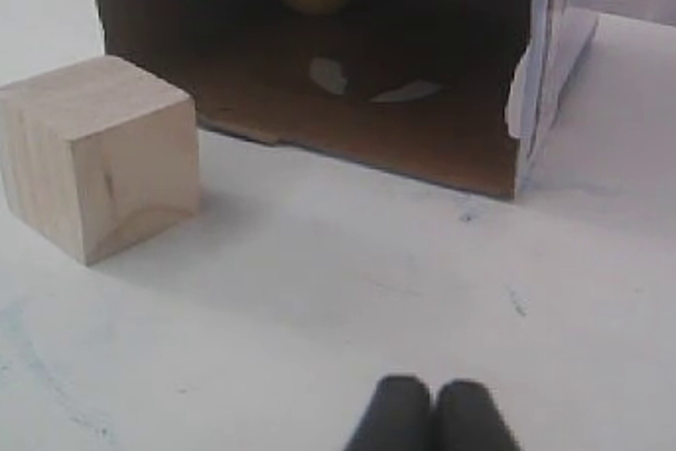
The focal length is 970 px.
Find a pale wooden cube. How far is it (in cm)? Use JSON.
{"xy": [95, 136], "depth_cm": 39.3}
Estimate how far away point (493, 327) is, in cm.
40.5
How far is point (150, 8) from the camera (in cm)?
54.6
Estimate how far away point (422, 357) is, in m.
0.387
